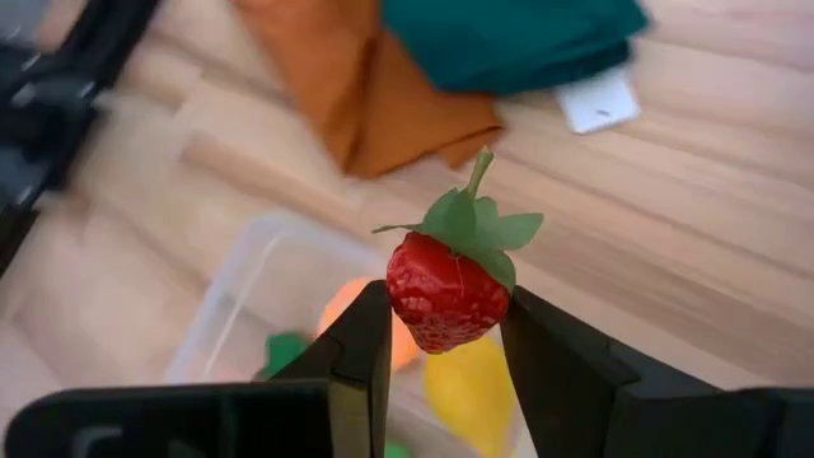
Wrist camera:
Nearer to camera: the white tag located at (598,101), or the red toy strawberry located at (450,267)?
red toy strawberry
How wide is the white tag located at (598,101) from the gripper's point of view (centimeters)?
3.7
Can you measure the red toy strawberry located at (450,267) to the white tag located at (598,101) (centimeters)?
19.0
